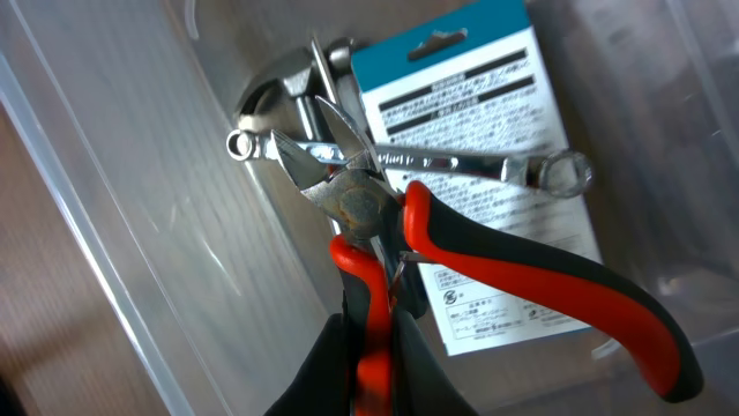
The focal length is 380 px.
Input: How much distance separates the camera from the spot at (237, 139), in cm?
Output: About 19.6cm.
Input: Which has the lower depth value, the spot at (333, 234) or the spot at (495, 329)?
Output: The spot at (495, 329).
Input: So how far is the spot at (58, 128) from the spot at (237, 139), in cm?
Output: About 13.8cm.
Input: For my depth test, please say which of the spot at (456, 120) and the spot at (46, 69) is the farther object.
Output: The spot at (46, 69).
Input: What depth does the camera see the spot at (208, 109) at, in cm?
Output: About 21.4cm.
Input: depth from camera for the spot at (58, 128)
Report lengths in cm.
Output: About 23.8cm.
